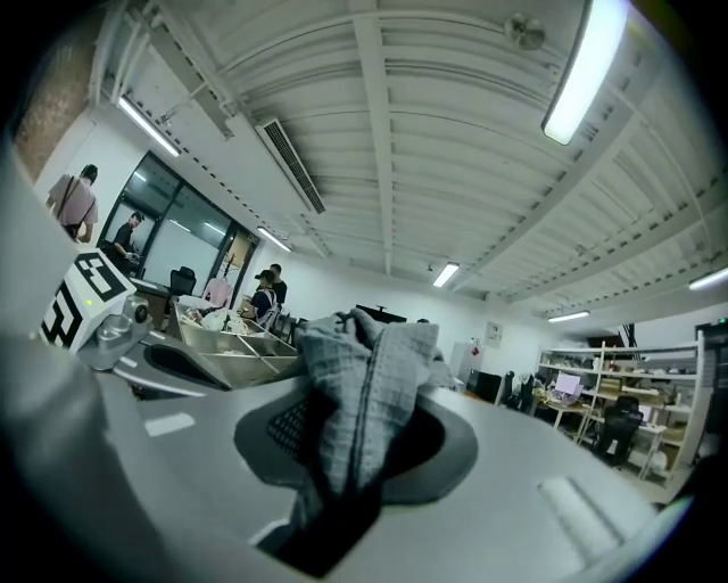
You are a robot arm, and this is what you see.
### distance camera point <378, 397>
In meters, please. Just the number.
0.07

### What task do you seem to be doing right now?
I seem to be picking up or handling a piece of grey fabric with the gripper.

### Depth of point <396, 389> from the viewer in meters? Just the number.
0.07

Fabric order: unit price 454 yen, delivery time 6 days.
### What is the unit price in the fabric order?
The unit price is 454 yen.

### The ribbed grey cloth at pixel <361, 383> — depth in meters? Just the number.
0.07

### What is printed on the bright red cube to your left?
The cube on the left is white rather than red, and it has black marker patterns printed on it.

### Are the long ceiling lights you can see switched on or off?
The ceiling lights are switched on.

